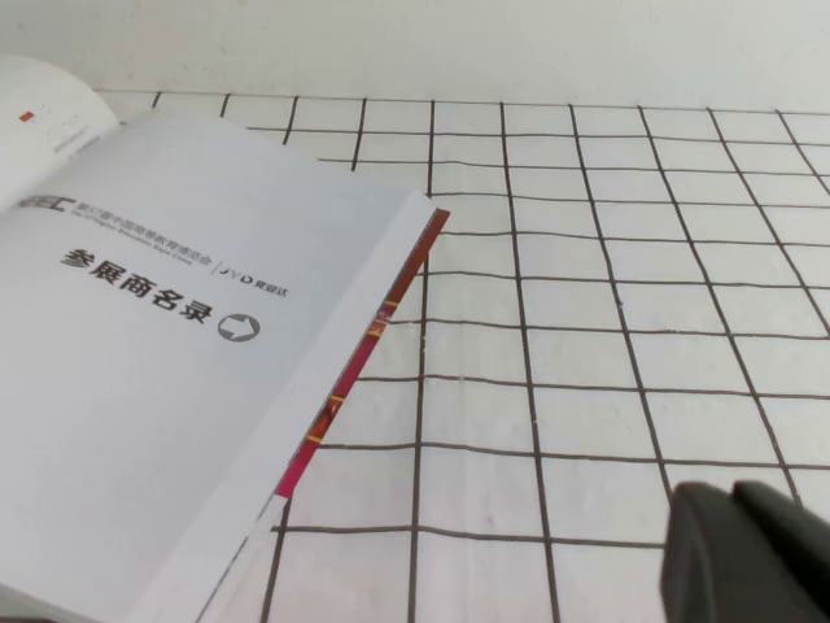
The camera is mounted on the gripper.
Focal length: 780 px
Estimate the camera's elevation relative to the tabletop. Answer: 9.5 inches
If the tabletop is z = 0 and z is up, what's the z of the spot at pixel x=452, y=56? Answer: 1.2 inches
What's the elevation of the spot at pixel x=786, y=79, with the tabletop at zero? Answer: 0.9 inches
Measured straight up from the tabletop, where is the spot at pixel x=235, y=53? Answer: 1.1 inches
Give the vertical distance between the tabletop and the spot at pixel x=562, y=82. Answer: 0.6 inches
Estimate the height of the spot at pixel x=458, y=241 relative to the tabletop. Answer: 0.0 inches
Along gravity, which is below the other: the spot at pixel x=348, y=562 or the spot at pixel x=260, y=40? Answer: The spot at pixel x=348, y=562
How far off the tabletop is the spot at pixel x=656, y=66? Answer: 1.2 inches
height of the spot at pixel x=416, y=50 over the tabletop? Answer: 1.4 inches
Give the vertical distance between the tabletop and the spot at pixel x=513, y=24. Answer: 2.1 inches
